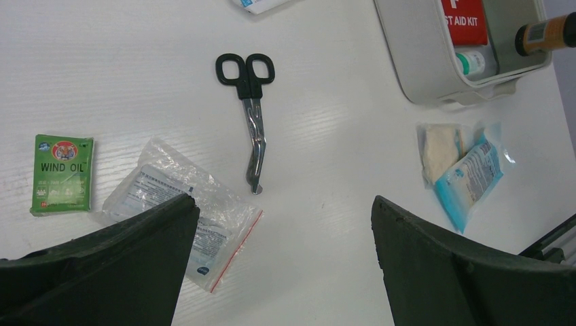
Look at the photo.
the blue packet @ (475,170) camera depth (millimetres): 439
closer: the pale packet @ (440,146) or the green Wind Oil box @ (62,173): green Wind Oil box
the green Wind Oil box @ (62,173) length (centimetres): 6
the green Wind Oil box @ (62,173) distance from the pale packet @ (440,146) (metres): 0.43
